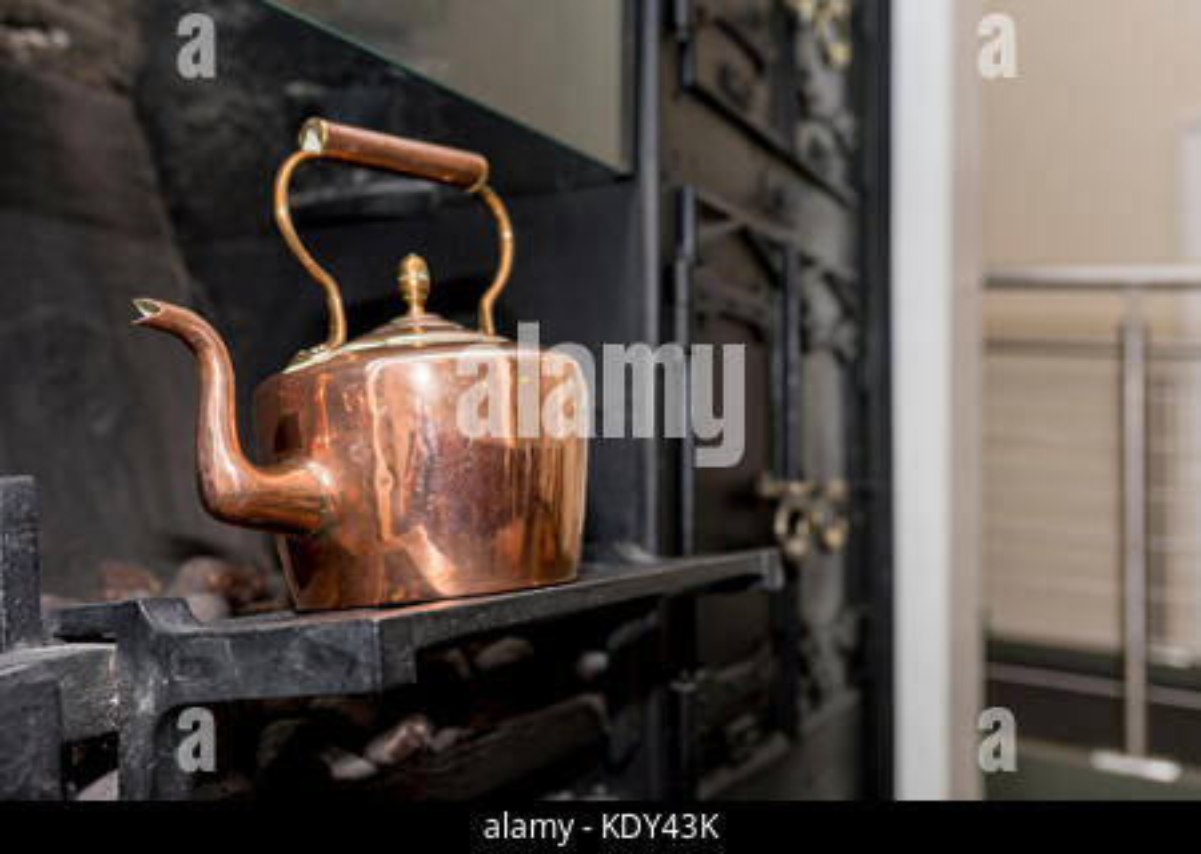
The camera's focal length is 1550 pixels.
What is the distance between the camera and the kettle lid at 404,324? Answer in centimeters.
101.0
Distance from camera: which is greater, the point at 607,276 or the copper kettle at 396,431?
point at 607,276
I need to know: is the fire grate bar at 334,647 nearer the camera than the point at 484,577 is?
Yes
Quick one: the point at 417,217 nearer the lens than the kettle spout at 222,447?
No
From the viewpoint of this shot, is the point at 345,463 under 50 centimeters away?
No
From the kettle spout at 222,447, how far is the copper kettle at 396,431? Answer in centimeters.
10.2
